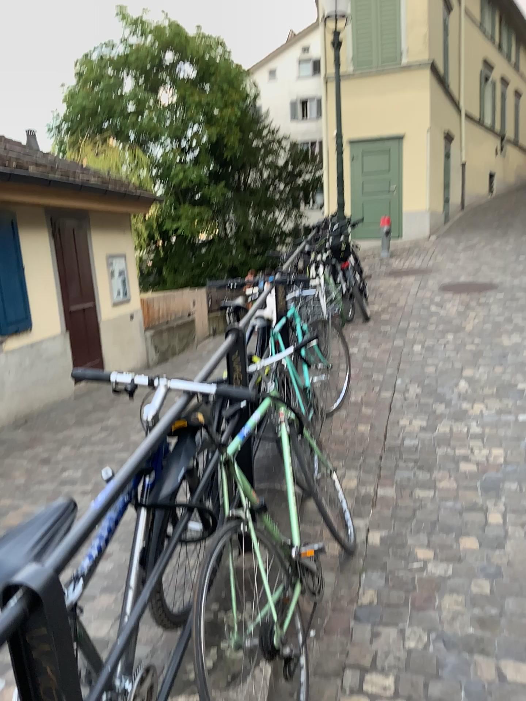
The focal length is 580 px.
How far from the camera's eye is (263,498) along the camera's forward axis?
2.84 m

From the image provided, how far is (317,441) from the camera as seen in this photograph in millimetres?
3609

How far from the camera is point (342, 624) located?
2.11 m

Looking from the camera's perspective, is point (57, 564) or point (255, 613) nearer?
point (57, 564)

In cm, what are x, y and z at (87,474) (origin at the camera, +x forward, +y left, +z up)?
(440, 133, -95)

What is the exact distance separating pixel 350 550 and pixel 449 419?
1552 mm

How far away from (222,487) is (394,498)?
1142 mm

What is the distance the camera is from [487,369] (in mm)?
4527

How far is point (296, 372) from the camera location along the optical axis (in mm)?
3342

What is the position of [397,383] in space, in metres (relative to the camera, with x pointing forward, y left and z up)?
(4.45, -1.02, -0.27)

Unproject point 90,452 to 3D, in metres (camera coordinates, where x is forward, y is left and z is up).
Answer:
(4.94, 1.47, -0.88)

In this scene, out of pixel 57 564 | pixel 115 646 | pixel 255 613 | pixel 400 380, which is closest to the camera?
pixel 57 564

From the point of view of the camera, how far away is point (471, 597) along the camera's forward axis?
2.18 m

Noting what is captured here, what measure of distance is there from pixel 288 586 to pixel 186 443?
72 cm

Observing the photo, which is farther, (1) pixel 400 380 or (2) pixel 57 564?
(1) pixel 400 380

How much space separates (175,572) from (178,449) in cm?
62

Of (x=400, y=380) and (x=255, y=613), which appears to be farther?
(x=400, y=380)

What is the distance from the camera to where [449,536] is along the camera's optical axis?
2547mm

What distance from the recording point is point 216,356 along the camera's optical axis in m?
2.02

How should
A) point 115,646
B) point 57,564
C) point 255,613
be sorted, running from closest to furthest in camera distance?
point 57,564
point 115,646
point 255,613

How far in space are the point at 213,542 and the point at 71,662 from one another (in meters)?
0.79

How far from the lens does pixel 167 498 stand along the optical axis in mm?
1682

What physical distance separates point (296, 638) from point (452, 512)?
106 cm
